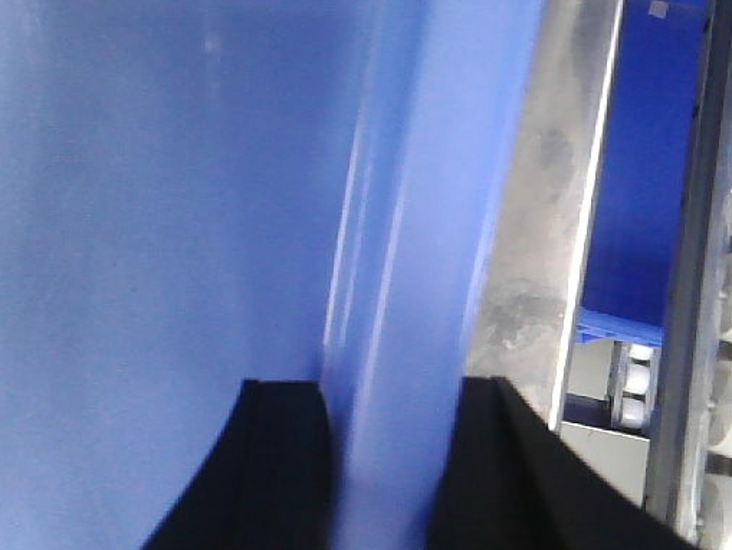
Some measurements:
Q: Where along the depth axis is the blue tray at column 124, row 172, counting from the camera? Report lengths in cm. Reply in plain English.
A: The depth is 17.2 centimeters.
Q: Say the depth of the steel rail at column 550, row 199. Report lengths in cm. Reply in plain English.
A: The camera is 20.7 centimeters from the steel rail at column 550, row 199.
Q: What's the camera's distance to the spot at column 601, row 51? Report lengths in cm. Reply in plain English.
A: It's roughly 21.0 centimeters from the lens.
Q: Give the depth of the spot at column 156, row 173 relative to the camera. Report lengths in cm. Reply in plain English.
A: Depth: 17.2 centimeters.
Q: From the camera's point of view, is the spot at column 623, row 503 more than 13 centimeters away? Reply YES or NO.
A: NO.
